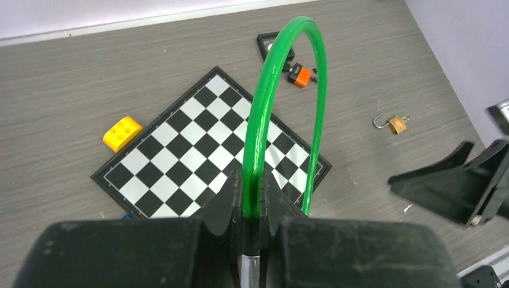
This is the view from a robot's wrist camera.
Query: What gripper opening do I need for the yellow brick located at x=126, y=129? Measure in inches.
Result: 1.5 in
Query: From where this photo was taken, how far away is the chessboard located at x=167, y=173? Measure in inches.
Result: 18.1 in
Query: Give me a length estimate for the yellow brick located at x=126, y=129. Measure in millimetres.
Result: 62 mm
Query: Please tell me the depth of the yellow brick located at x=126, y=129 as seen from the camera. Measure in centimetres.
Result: 45.2 cm
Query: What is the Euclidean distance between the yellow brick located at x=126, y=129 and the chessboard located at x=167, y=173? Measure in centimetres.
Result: 10.5 cm
